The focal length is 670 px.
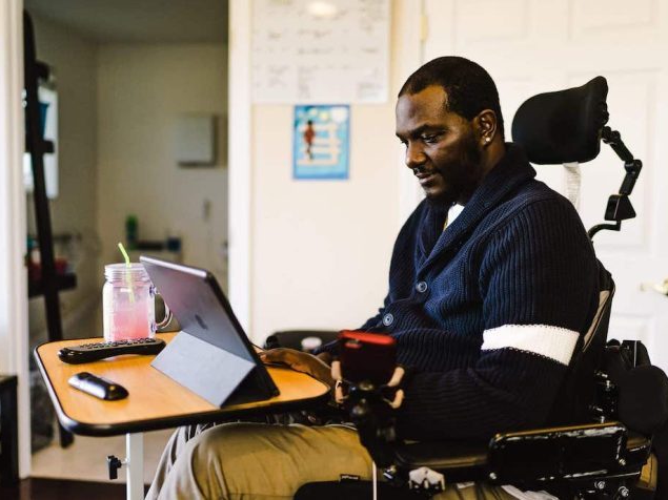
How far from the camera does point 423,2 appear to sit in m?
2.43

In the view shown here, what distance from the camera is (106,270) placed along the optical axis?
149cm

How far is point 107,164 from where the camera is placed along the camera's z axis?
4.77 metres

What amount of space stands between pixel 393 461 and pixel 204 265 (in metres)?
3.82

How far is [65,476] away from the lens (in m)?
2.68

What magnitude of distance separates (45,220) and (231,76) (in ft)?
3.57

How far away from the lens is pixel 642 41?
2225 millimetres

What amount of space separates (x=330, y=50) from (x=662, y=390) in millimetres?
1768

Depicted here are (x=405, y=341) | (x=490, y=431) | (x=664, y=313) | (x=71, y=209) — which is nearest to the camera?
(x=490, y=431)

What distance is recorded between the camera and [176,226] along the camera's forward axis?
4.78 meters

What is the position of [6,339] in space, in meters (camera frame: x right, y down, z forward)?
(-1.28, 0.35, 2.62)

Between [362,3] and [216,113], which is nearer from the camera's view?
[362,3]

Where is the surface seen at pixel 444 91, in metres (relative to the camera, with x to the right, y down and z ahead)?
(0.22, -0.32, 1.35)

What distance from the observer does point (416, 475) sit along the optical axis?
106 cm

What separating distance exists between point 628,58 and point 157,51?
11.2ft

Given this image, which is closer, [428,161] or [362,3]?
[428,161]

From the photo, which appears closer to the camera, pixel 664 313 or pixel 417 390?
pixel 417 390

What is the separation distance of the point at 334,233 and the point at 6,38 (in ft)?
4.75

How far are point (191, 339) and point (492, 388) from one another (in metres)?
0.59

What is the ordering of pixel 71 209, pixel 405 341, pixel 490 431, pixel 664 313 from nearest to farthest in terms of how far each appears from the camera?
pixel 490 431 < pixel 405 341 < pixel 664 313 < pixel 71 209

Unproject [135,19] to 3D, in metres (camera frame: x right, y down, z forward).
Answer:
(-1.22, -1.41, 4.10)

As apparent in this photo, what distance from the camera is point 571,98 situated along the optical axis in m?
1.45

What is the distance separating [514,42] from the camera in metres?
2.35
